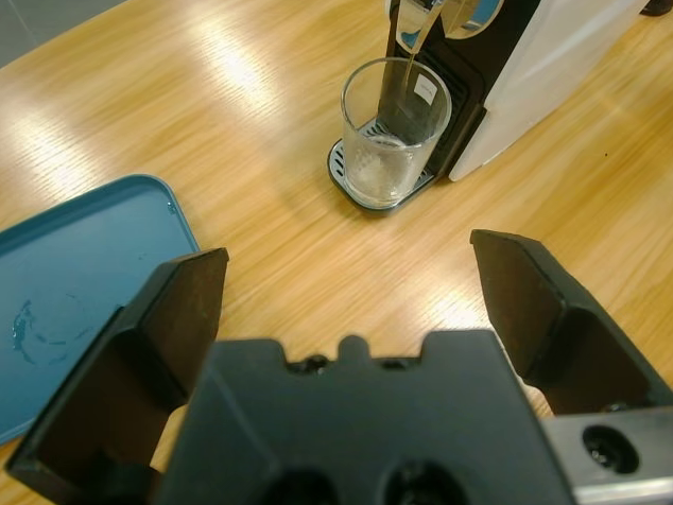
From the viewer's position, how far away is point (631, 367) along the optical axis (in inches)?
2.27

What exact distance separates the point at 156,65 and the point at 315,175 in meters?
0.220

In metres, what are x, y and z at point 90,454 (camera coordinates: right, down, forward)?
(-0.048, 0.040, 0.060)

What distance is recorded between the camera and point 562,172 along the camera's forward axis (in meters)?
0.323

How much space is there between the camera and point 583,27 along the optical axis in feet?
0.633

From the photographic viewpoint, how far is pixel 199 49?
14.39 inches

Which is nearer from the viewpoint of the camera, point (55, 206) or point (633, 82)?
point (55, 206)

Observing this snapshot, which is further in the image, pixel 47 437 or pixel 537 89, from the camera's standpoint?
pixel 537 89

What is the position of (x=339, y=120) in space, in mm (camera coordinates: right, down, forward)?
(3, -137, 338)

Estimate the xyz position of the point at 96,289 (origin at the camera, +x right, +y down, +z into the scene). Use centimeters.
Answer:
(-20.4, 3.1, 27.1)

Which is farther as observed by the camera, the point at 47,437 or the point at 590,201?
the point at 590,201

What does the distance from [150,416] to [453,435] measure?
2.92 inches

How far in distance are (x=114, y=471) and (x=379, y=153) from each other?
0.655 feet

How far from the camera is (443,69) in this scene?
21.7 centimetres

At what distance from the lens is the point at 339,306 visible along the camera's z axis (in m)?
0.273

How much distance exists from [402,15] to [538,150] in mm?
236

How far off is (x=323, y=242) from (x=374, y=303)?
2.89 inches

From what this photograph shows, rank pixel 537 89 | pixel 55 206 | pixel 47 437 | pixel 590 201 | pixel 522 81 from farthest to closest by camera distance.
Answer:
pixel 590 201 > pixel 55 206 > pixel 537 89 > pixel 522 81 > pixel 47 437

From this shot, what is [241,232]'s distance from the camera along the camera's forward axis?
294mm

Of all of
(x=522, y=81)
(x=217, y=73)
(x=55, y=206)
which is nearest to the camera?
(x=522, y=81)

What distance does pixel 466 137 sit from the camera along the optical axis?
0.828ft

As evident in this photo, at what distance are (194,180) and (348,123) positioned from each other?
0.177 meters

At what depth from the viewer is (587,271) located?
0.288 metres
